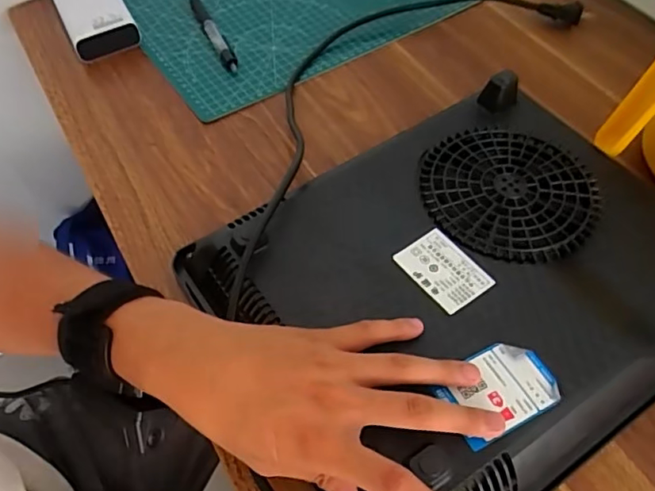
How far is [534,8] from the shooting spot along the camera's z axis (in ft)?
1.968

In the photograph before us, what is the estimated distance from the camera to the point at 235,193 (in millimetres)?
455

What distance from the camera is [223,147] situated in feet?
1.596

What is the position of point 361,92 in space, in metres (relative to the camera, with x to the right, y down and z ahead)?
(0.032, -0.147, 0.529)

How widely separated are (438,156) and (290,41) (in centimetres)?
25.3

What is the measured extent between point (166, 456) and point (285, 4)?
503 mm

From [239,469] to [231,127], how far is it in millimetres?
314

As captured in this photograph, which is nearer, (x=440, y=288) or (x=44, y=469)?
(x=440, y=288)

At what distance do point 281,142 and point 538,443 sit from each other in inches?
12.88

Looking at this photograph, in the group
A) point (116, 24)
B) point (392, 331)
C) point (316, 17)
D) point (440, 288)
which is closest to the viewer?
point (392, 331)

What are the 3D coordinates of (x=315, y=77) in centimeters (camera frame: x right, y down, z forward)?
(-1.4, -16.8, 54.8)

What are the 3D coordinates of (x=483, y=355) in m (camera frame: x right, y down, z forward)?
(0.091, 0.066, 0.316)

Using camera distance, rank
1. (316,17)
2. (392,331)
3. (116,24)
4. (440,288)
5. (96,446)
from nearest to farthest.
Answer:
1. (392,331)
2. (440,288)
3. (96,446)
4. (116,24)
5. (316,17)

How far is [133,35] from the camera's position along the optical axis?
55.6cm

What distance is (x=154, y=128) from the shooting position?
495 millimetres

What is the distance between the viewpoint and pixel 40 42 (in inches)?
22.86

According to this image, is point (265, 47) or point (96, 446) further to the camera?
point (265, 47)

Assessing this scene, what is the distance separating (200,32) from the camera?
0.577 metres

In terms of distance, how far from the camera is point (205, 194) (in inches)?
17.81

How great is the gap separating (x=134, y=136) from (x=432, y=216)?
0.289 m

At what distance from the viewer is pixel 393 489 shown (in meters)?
0.252

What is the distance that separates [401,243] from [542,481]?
0.167 meters

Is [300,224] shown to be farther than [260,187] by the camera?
No
